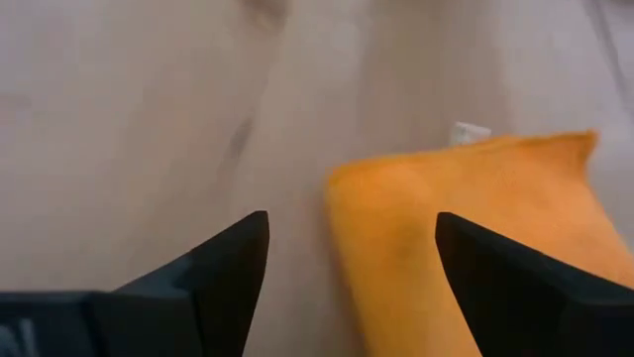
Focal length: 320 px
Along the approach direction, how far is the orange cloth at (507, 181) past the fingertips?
2.1 in.
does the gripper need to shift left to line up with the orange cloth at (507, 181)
No.
